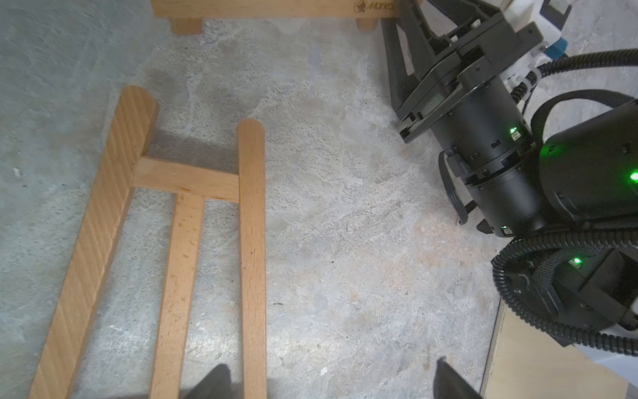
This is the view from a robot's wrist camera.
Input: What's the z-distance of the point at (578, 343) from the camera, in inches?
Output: 7.2
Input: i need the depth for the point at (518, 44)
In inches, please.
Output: 6.9
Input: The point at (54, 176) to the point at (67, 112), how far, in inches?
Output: 1.5
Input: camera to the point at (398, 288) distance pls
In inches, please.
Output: 11.2
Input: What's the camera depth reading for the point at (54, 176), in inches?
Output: 7.3
